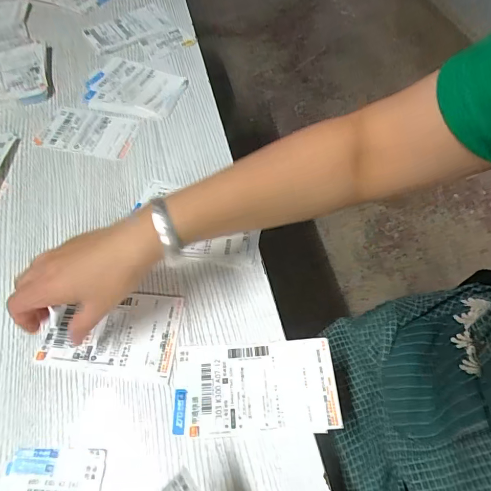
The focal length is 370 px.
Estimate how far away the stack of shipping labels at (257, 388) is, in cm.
32.9
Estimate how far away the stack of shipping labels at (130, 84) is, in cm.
53.7
